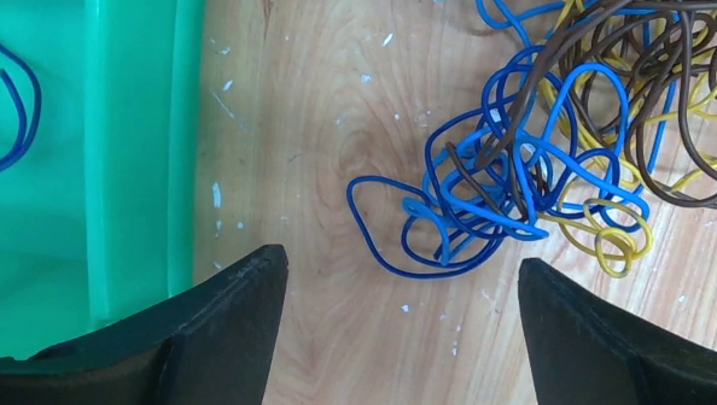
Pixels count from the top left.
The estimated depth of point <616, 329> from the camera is 0.088 m.
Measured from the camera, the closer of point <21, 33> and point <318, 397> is point <21, 33>.
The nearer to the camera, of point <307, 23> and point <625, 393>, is point <625, 393>.
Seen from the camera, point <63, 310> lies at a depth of 0.161 m.
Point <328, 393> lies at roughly 0.206 m from the camera.
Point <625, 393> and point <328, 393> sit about 0.148 m from each other.
